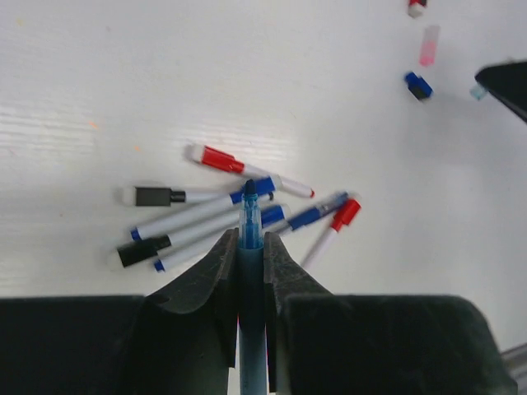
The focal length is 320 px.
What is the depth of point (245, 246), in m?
0.119
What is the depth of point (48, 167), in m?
0.191
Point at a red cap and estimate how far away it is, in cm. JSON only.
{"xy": [350, 209], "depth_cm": 29.2}
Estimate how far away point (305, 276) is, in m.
0.090
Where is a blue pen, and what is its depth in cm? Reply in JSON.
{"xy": [249, 253], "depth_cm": 11.6}
